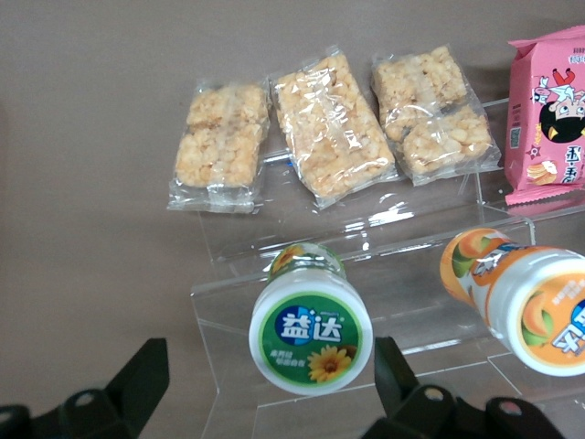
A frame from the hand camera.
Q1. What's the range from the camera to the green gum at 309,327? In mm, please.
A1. 152 mm, roughly.

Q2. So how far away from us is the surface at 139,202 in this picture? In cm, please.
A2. 31.8 cm from the camera.

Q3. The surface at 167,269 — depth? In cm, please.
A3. Estimated at 32.5 cm.

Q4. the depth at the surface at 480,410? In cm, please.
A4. Around 9.8 cm.

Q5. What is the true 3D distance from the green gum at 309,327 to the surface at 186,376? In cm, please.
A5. Around 24.0 cm, point to point.

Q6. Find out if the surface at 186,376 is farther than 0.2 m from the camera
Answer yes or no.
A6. yes

